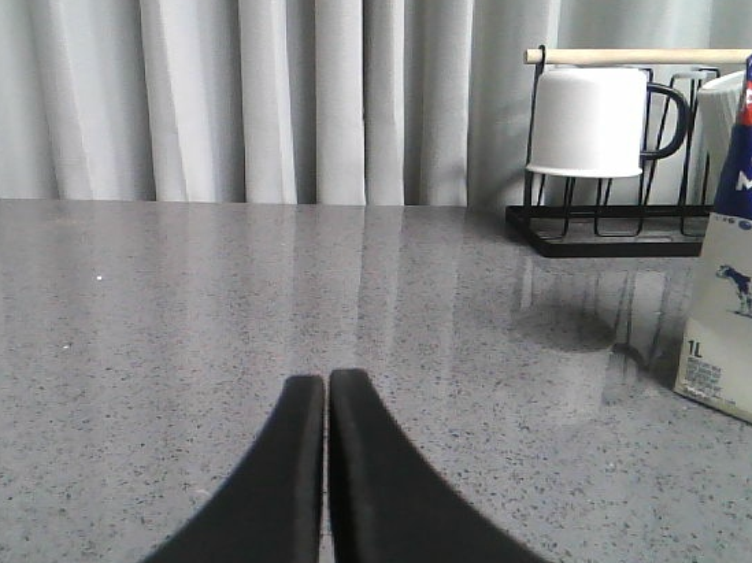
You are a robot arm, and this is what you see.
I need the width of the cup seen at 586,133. Around 8.9 centimeters across.
